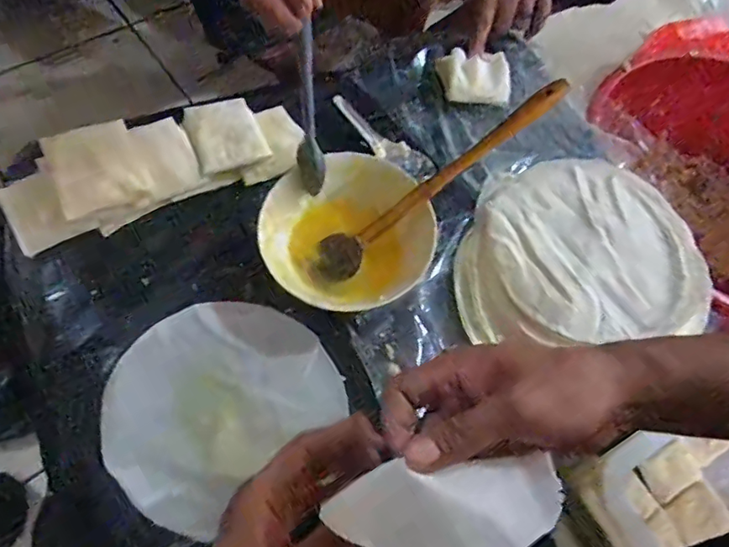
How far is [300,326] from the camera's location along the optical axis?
0.474 metres

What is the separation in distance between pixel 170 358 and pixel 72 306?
0.350ft

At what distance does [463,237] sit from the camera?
20.26 inches

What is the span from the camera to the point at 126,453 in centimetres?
40.1

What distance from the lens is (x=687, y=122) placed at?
0.777 metres

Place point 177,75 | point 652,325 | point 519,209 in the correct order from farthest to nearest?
point 177,75, point 519,209, point 652,325

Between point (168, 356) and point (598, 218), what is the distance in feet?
1.390

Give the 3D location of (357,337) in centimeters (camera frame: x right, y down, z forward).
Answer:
(-0.7, 5.9, 47.8)

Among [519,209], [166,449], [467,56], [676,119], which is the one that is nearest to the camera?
[166,449]

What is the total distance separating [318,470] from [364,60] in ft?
1.444

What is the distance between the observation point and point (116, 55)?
33.91 inches

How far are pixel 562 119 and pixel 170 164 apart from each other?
1.398 ft

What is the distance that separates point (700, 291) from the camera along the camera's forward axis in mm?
507

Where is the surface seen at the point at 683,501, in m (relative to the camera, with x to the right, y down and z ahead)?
(0.401, 0.287, 0.660)

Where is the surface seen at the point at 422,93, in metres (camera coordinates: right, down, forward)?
(0.065, -0.202, 0.590)

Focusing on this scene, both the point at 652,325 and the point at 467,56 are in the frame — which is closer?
the point at 652,325

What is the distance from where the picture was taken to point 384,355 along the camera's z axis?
474 millimetres

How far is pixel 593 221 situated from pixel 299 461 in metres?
0.369

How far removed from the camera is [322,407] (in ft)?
1.474

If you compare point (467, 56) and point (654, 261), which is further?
point (467, 56)

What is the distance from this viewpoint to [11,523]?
0.582 meters

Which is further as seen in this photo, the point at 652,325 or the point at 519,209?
the point at 519,209

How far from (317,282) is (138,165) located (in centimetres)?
19.0
